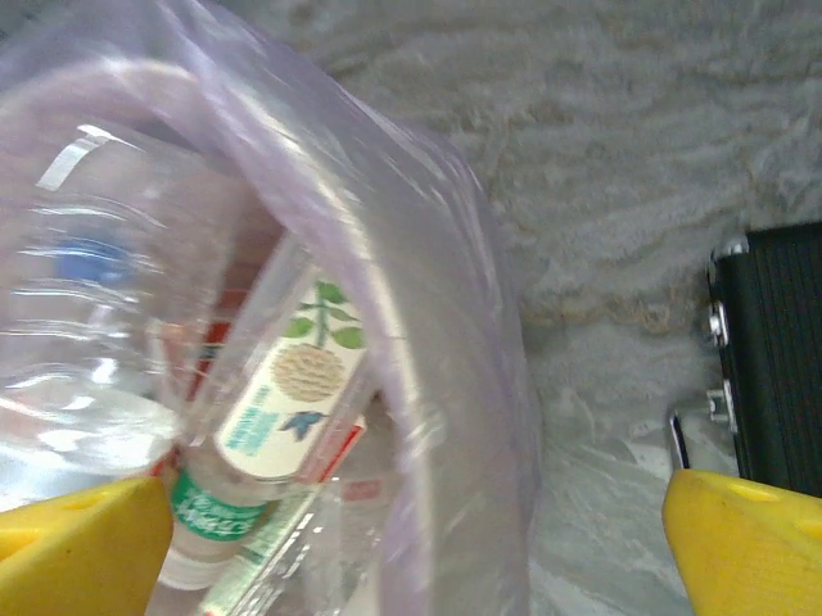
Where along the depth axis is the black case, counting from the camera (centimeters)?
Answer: 27.7 centimeters
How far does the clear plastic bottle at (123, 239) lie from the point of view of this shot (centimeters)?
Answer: 17.0 centimeters
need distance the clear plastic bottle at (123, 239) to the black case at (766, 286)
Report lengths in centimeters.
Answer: 31.5 centimeters
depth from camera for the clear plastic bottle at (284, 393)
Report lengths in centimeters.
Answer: 17.4 centimeters
